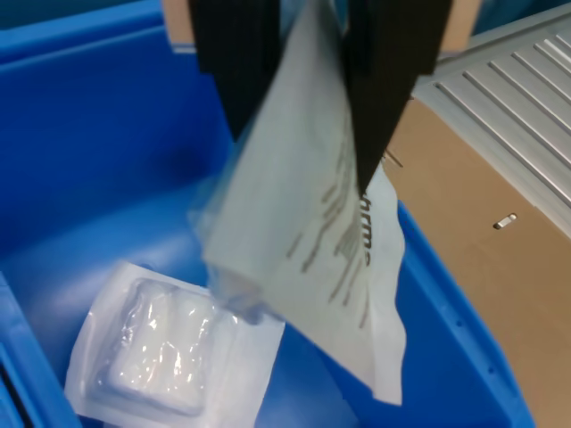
Measure pixel <72, 335> to pixel <181, 316>, straight line. (Unit: centimeters)
=> 7.3
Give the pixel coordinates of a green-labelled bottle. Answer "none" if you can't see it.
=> none
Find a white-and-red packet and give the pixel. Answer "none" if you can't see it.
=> none
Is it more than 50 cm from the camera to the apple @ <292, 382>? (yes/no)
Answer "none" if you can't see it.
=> none
